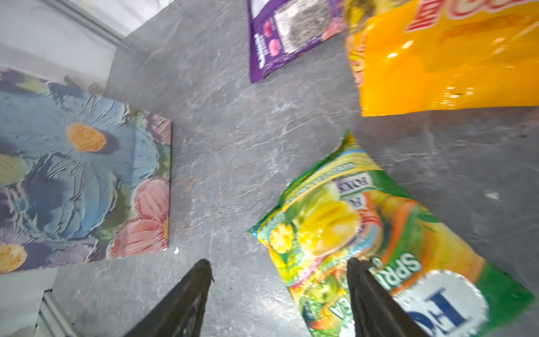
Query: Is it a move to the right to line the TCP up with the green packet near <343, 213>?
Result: yep
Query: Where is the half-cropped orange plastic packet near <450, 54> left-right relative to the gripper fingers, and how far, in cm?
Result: right: 11.4 centimetres
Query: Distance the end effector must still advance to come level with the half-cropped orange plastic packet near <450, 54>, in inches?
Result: 3.0 inches
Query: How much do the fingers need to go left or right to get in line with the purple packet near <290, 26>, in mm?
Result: right: 20 millimetres
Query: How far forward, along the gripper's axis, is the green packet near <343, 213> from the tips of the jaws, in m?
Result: 0.052 metres
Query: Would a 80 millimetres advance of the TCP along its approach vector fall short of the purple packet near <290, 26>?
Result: yep
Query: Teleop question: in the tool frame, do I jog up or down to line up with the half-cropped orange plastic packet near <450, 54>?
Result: up
